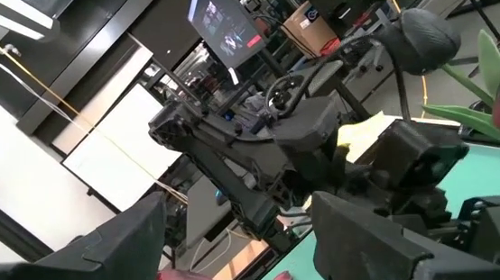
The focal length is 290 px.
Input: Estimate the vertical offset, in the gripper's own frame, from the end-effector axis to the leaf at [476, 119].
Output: 1.1 centimetres up
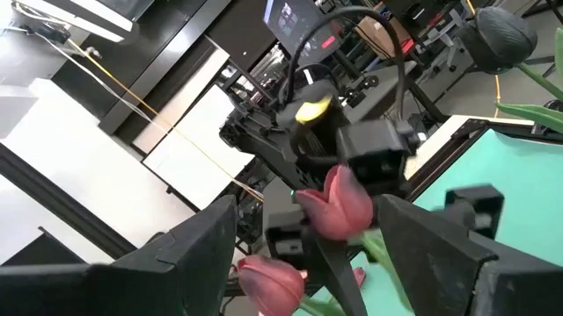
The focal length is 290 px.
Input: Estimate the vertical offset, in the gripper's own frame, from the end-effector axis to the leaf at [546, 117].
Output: 1.6 centimetres up
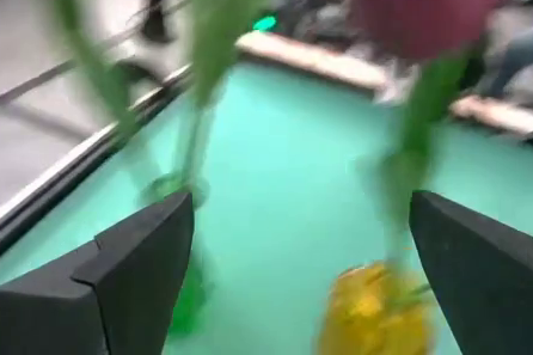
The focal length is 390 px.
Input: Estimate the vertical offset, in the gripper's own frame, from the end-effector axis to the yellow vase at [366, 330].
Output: 14.2 centimetres down
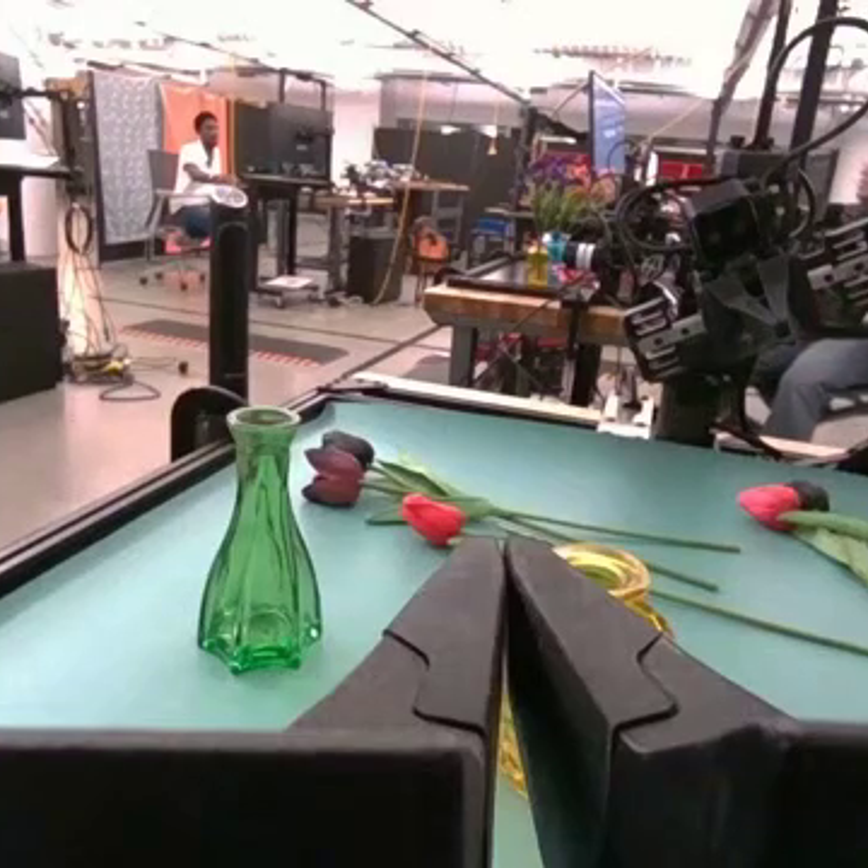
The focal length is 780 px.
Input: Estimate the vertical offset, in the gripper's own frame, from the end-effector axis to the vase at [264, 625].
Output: 17.4 centimetres down
